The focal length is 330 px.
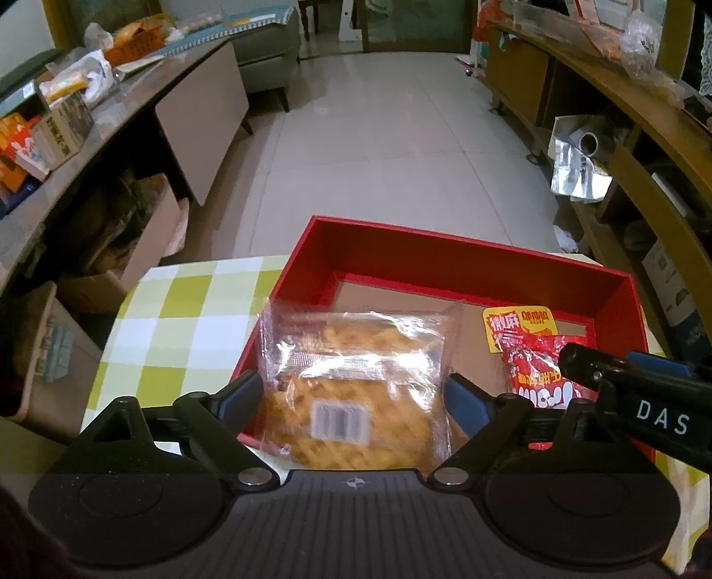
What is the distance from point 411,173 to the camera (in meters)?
0.851

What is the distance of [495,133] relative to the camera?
38.28 inches

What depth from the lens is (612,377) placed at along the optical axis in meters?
0.082

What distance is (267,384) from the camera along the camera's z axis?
0.132m

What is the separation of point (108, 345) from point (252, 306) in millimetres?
183

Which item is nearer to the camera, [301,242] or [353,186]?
[301,242]

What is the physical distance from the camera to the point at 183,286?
0.331 meters

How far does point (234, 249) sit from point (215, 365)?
20.57 inches

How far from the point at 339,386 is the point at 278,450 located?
0.036 metres

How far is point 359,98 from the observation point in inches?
46.81

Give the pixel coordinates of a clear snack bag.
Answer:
[356, 379]

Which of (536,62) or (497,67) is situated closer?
(536,62)

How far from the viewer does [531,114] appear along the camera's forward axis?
2.465 ft

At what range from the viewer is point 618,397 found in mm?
79

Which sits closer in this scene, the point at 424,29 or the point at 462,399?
the point at 462,399

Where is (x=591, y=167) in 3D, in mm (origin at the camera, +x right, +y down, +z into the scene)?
(507, -288, 540)

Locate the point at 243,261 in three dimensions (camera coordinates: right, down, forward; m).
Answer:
(-0.121, -0.043, 0.344)

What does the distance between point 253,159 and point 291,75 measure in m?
0.481

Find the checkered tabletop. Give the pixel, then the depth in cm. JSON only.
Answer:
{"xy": [178, 320], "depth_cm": 30.4}
